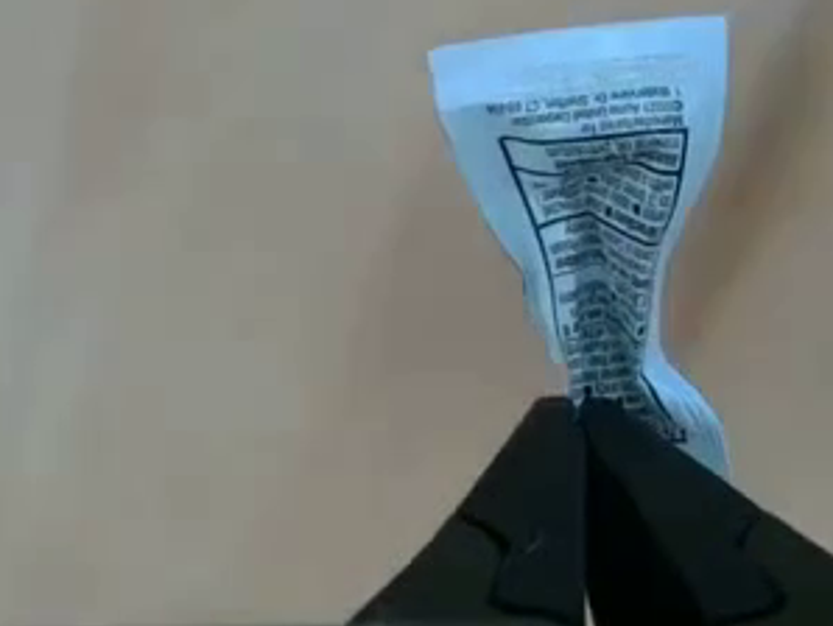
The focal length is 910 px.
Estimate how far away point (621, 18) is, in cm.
13.8
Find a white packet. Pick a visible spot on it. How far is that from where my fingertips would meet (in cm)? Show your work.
Where the fingertips would meet: at (569, 430), depth: about 11.0 cm
White packet: at (580, 107), depth: about 9.8 cm
Forward = object depth - fingertip depth = 9.8 - 11.0 = -1.2 cm
Right of the fingertips: about 0.0 cm
Down from the fingertips: about -3.7 cm
Total distance = sqrt(forward^2 + right^2 + down^2) = sqrt((-1.2)^2 + 0.0^2 + (-3.7)^2) = 3.9 cm
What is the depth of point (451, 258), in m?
0.149
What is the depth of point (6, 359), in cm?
16.9
